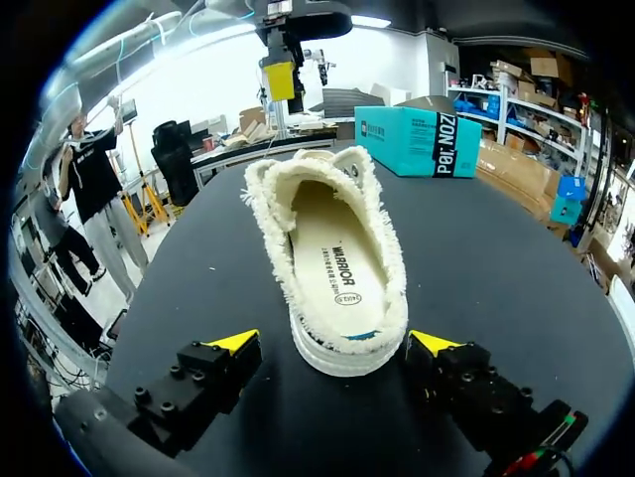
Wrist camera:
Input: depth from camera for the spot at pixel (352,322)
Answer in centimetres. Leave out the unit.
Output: 9.5
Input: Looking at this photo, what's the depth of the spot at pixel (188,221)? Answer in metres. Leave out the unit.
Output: 0.311
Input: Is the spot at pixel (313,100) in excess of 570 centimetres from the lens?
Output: no
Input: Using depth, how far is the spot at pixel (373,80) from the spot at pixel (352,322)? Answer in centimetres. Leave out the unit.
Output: 352.7
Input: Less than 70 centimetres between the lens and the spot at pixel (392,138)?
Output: yes
